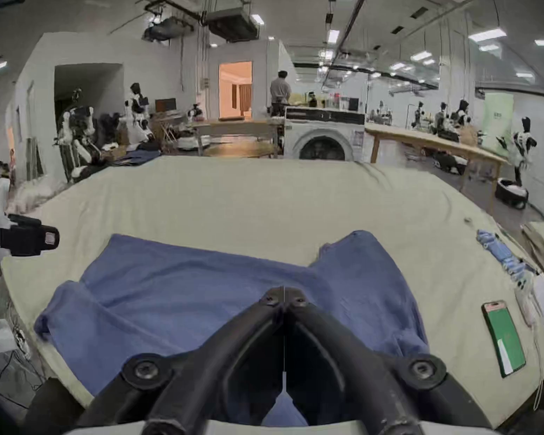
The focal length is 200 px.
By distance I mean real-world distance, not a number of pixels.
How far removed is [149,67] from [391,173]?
6156 millimetres

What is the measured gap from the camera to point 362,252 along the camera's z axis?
34.2 centimetres

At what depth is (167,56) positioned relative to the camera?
4.072 meters

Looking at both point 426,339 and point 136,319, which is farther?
point 136,319

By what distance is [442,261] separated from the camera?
1.087ft

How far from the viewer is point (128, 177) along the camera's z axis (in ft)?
2.603

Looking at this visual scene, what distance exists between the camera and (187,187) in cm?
68.9

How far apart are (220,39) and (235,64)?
42.54 inches

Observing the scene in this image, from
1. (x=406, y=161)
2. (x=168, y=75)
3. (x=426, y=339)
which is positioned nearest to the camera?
(x=426, y=339)

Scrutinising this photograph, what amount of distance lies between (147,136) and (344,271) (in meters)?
4.149

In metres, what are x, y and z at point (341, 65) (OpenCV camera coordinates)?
(2.613, -5.764, 5.794)

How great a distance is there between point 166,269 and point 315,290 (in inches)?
10.35

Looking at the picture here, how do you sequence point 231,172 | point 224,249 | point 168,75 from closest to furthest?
1. point 224,249
2. point 231,172
3. point 168,75

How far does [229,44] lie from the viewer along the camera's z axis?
182.00 inches

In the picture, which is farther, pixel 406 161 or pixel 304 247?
pixel 406 161

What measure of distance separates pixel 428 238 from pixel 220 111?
7061 mm

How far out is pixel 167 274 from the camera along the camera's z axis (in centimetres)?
32.0

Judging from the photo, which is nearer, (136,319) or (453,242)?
(136,319)

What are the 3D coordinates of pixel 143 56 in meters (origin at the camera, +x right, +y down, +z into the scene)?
(-3.493, -4.097, 3.326)

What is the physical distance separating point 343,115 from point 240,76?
5.898m

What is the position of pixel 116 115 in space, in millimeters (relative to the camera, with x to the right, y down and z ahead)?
(-3459, -2134, 3112)

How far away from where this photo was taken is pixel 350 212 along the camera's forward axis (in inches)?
20.70

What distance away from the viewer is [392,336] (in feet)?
0.722
